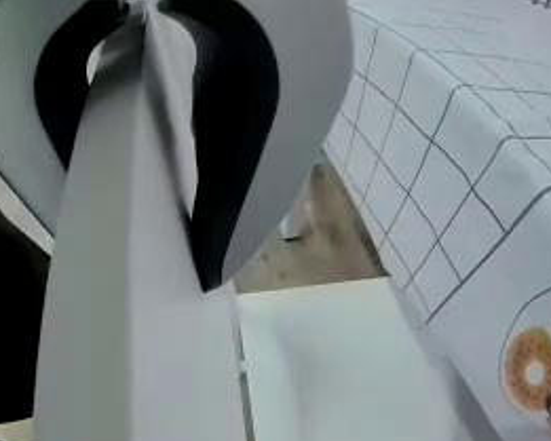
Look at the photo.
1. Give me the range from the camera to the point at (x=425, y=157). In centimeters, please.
33.1
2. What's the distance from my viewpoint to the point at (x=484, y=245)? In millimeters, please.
267
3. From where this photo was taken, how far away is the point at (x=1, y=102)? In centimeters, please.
5.7
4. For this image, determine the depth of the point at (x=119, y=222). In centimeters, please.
6.1
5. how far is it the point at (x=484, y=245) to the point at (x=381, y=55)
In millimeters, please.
232
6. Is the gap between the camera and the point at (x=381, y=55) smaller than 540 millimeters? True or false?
true
